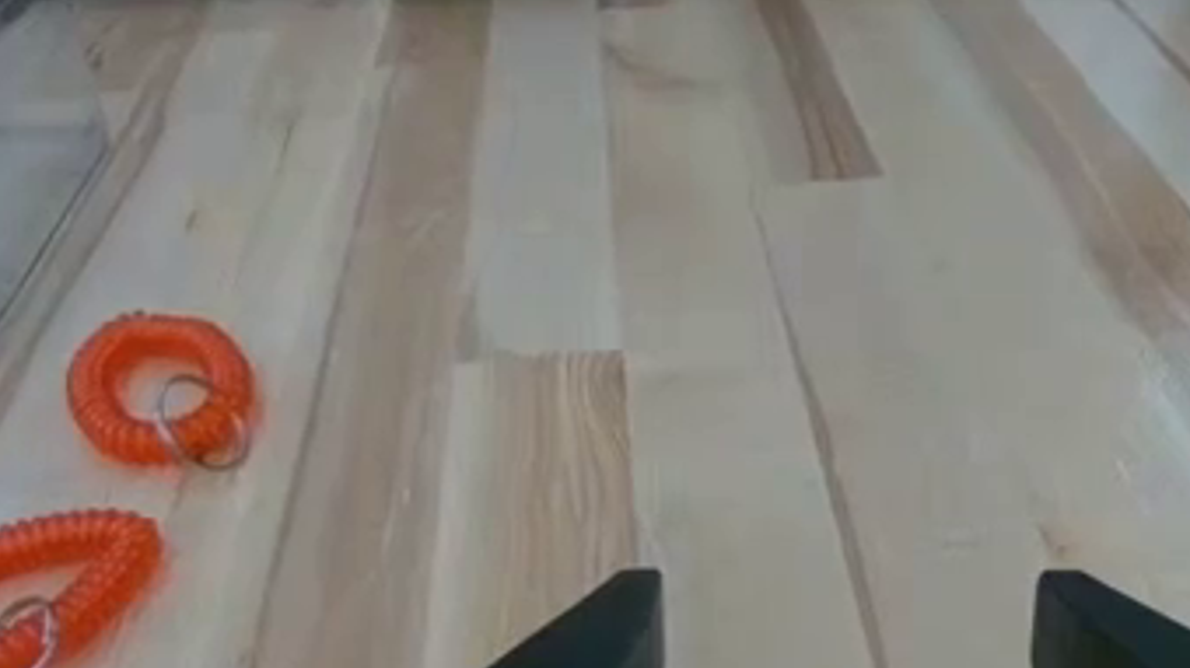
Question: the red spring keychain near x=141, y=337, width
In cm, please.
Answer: 4.6

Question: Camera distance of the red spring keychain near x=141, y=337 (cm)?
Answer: 29.3

